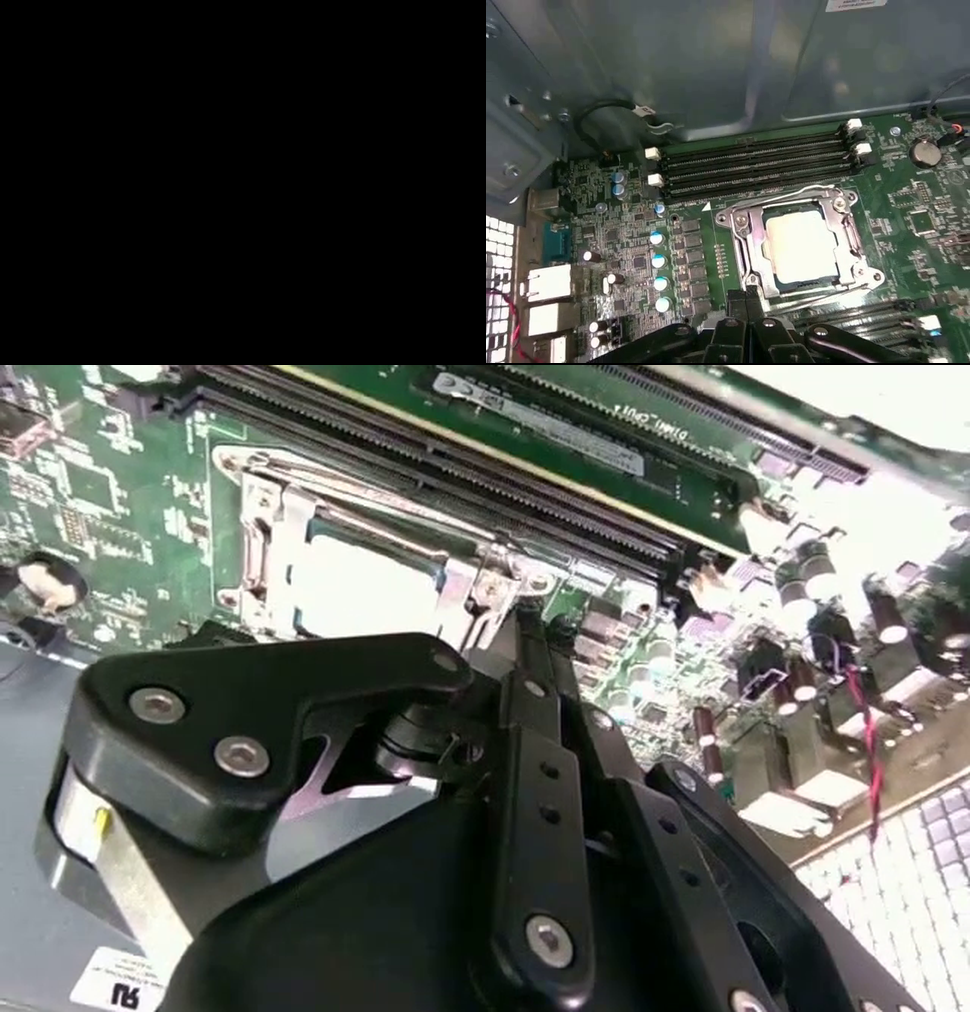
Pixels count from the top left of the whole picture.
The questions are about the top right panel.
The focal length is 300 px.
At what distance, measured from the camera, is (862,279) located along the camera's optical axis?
190mm

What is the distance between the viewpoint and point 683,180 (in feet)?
0.70

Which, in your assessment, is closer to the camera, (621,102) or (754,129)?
(621,102)

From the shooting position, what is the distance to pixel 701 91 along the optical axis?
183 mm

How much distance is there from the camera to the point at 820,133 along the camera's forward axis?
0.750ft

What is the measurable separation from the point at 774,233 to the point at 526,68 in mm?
162

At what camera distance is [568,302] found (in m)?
0.17

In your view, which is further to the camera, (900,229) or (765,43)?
(900,229)

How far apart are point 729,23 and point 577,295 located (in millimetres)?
171

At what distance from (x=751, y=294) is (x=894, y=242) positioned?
12.0cm

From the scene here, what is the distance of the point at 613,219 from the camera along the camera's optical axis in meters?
0.21

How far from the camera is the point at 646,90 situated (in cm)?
17.4

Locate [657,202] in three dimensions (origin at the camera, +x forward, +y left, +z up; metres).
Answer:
(0.208, 0.048, -0.012)

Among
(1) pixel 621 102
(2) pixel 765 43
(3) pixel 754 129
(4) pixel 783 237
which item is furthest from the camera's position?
(3) pixel 754 129

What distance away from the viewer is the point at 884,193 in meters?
0.22

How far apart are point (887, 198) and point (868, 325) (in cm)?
8.8

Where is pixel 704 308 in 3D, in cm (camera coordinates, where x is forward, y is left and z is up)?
(18.2, 1.3, -7.5)
